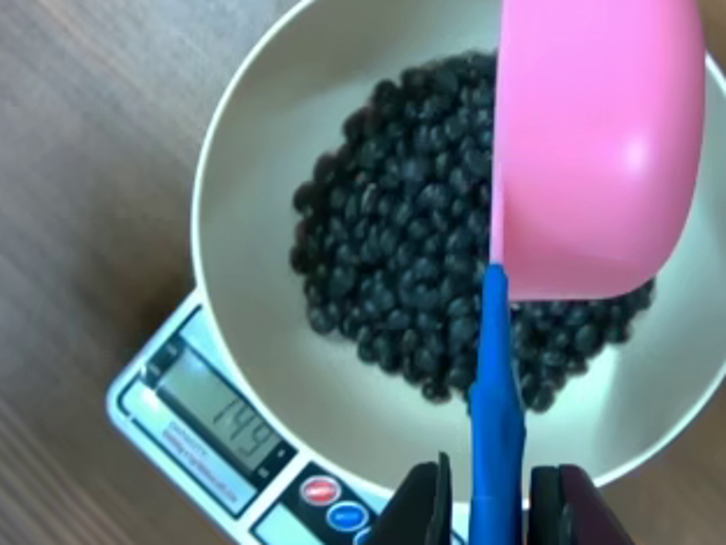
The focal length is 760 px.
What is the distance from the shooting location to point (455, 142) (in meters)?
0.263

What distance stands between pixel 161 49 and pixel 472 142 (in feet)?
0.526

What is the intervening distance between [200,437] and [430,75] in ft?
0.548

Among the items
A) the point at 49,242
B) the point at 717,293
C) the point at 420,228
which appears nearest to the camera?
the point at 717,293

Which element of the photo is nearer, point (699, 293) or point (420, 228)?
point (699, 293)

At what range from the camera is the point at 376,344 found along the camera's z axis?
27.3 centimetres

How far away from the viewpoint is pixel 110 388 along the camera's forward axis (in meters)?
0.325

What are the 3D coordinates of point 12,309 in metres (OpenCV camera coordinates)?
(-0.144, 0.015, 0.350)

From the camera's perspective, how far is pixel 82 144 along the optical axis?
349 millimetres

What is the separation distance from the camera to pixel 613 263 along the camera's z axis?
0.149 meters

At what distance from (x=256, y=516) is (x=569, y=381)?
0.134 meters

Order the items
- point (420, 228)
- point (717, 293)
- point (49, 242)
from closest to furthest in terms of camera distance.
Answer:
1. point (717, 293)
2. point (420, 228)
3. point (49, 242)

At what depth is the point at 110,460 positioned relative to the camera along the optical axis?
13.36 inches

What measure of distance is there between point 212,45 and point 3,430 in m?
0.184

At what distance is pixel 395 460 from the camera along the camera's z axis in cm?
23.6

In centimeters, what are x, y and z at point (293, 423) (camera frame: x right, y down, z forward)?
(-1.9, 4.3, 22.7)

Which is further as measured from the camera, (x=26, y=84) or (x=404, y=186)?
(x=26, y=84)

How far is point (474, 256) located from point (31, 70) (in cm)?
22.2

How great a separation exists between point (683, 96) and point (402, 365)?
0.159 m

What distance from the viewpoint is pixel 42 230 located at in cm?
34.9

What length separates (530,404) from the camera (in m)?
0.263

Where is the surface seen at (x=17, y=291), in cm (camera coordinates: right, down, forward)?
(-14.3, 0.7, 35.0)

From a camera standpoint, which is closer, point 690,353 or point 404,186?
point 690,353
